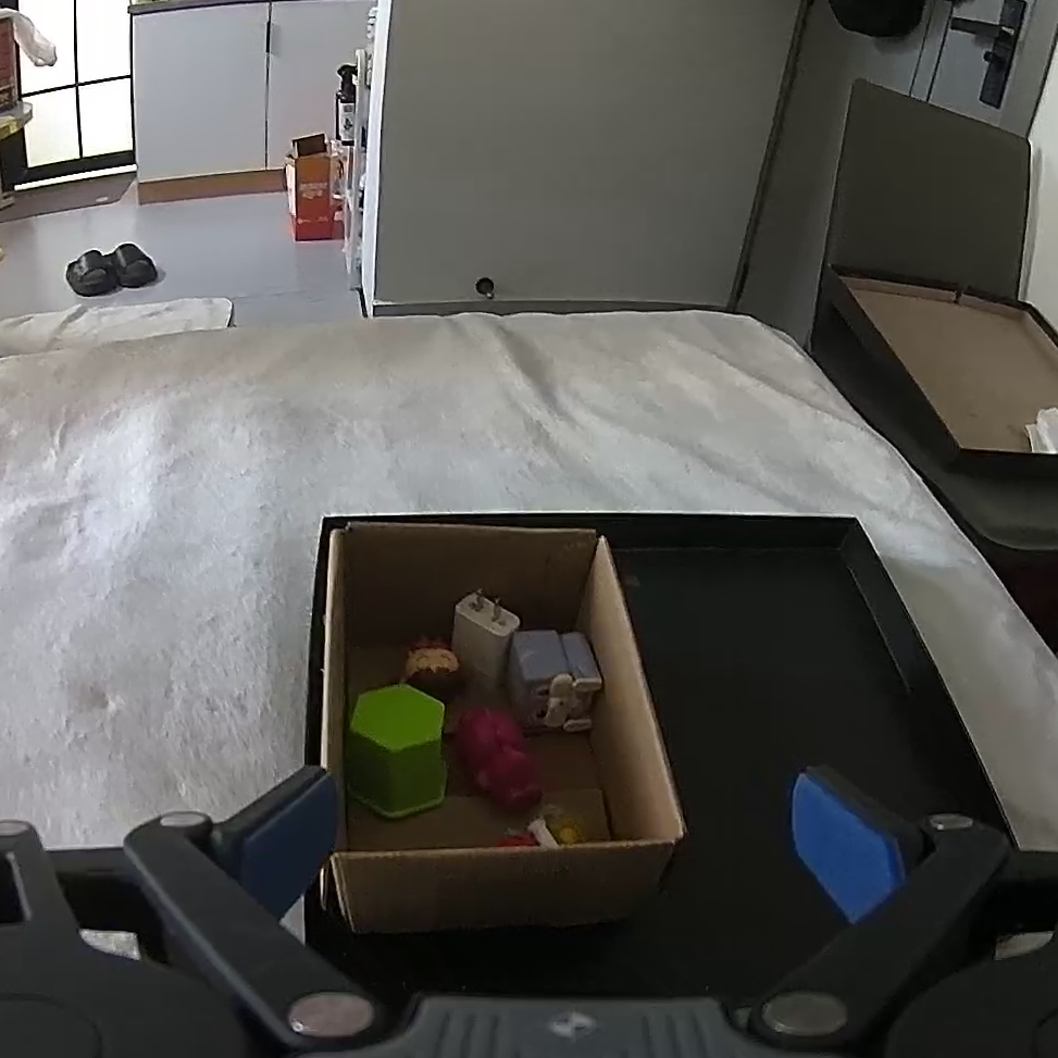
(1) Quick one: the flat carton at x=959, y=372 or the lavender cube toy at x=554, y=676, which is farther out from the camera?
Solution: the flat carton
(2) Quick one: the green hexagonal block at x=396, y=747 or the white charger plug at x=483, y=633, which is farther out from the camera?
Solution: the white charger plug
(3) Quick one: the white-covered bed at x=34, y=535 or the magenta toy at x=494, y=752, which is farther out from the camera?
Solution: the white-covered bed
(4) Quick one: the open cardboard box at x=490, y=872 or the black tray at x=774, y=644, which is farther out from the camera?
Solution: the black tray
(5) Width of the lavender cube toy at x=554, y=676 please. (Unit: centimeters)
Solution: ~5.2 centimeters
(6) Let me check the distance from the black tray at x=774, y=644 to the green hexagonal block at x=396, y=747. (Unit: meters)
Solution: ~0.279 meters
